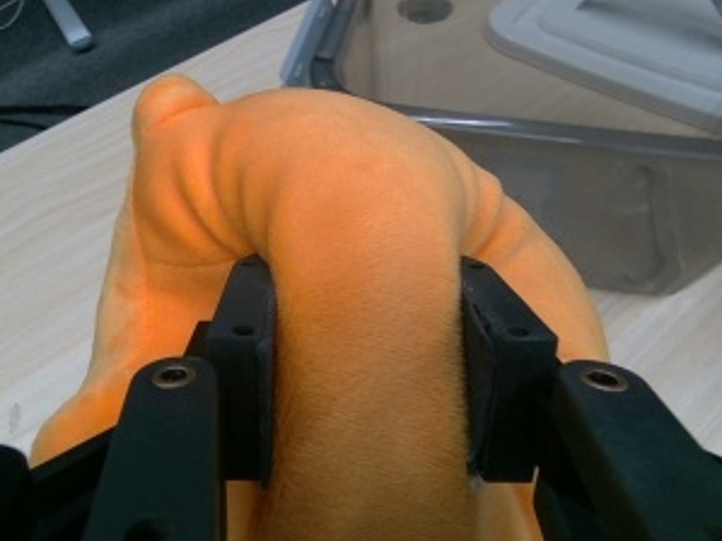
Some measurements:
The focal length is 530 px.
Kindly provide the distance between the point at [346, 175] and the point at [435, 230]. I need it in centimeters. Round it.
2
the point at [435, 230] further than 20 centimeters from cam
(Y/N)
N
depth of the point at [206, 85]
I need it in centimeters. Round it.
43
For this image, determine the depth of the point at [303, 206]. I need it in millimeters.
92
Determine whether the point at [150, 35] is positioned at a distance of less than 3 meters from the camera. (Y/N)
Y
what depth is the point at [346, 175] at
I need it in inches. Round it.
4
